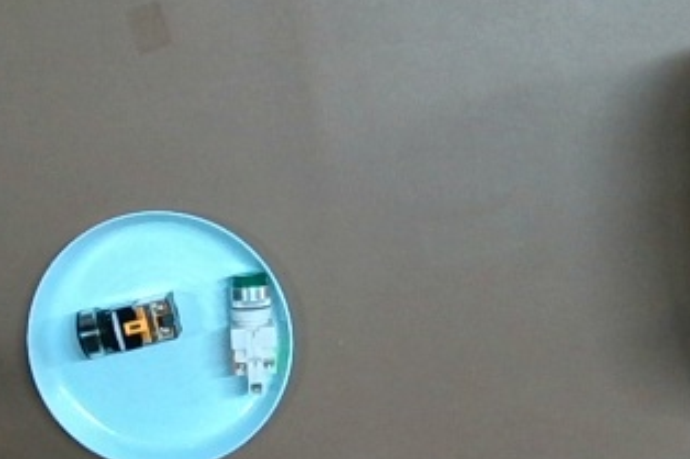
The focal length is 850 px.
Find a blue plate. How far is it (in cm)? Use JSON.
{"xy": [165, 407], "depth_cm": 61.6}
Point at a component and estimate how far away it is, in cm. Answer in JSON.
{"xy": [117, 330], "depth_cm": 57.6}
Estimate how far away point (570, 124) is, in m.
0.57
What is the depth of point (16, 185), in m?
0.59
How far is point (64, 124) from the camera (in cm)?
58.5
